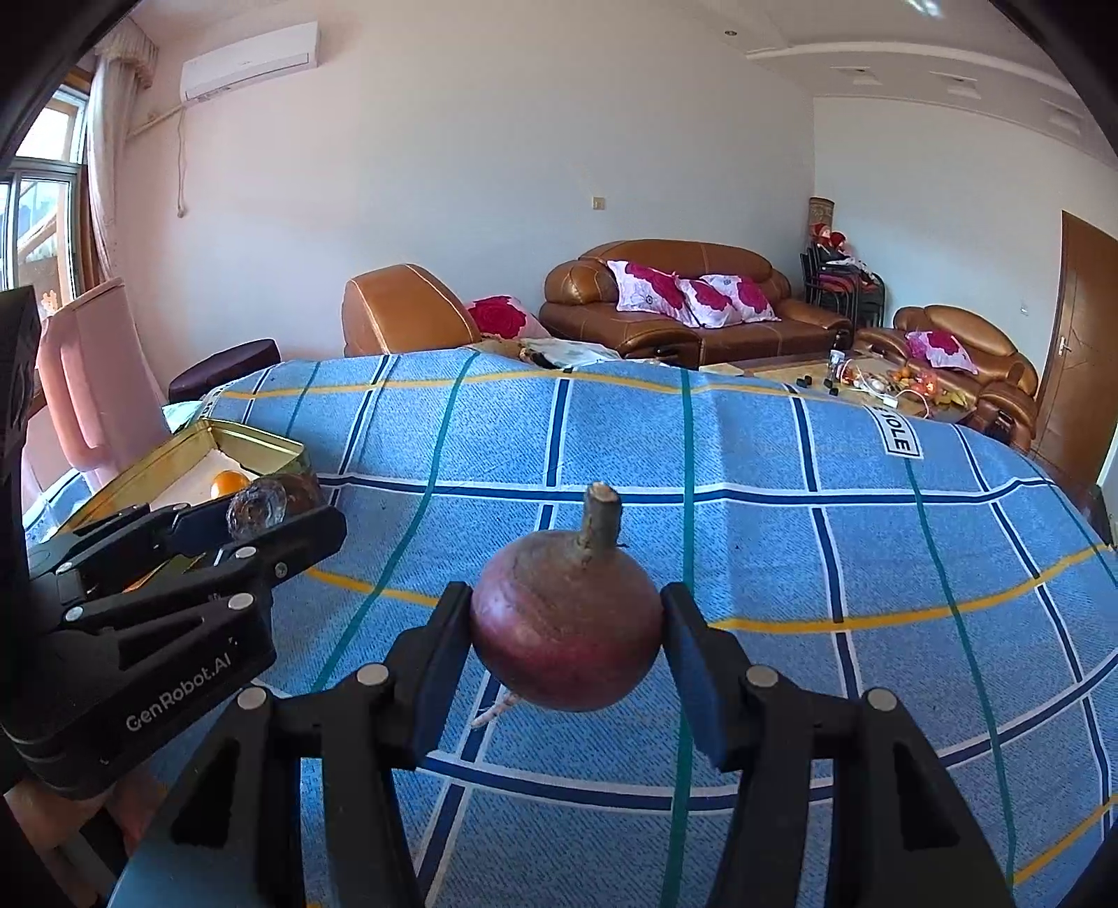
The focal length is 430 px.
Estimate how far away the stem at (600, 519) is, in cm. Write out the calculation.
Physical size ≈ 1.6 cm
Edges: (595, 552), (606, 485)
Apparent size = sqrt((606 - 595)^2 + (552 - 485)^2) = 68 px
Distance from the camera = focal length * physical size / apparent size = 430 * 1.6 / 68 = 10.1 cm
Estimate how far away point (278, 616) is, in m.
0.183
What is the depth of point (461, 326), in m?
1.133
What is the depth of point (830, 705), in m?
0.064
